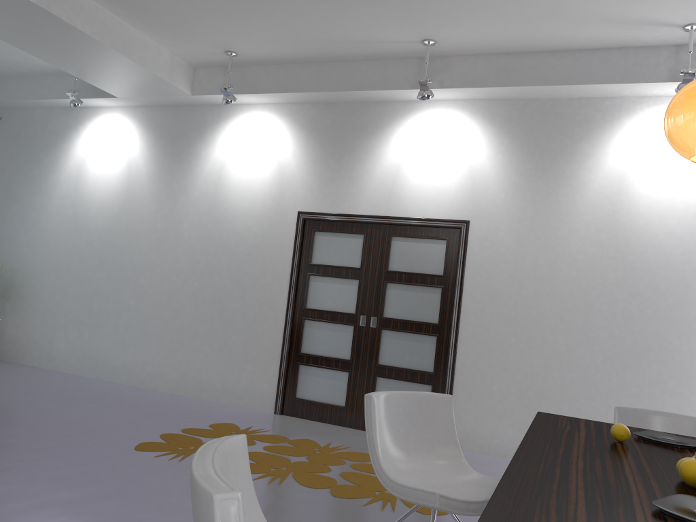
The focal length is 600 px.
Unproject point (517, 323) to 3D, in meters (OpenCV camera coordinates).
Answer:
(1.49, 0.55, 5.29)

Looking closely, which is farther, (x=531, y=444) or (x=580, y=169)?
(x=580, y=169)

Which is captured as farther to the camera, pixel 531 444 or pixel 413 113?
pixel 413 113

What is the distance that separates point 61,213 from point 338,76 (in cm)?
392

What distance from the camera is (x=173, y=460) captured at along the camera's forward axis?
4091mm

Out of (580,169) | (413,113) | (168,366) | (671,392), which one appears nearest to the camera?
(671,392)

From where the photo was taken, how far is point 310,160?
6.19 m

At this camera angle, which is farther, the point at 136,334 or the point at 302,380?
the point at 136,334

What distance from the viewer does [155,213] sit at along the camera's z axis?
6.84 metres

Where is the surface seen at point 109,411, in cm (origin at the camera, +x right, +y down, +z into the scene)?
(-211, 133, 534)

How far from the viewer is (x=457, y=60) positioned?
5418 mm

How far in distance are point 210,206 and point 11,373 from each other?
113 inches

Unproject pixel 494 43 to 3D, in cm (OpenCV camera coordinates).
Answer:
(124, -184, 509)

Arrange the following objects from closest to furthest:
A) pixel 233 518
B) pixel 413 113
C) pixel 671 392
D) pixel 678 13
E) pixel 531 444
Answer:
pixel 233 518 < pixel 531 444 < pixel 678 13 < pixel 671 392 < pixel 413 113

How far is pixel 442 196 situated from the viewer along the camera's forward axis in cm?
565

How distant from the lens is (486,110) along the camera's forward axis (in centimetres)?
558

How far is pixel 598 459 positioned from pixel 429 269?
374 centimetres

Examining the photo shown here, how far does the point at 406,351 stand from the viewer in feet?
18.6

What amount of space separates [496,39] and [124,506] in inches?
172

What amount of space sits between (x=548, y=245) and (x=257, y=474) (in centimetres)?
309

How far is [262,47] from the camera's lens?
5728 mm

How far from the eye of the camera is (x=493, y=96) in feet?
18.0

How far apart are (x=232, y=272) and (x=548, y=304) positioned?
3.19 m
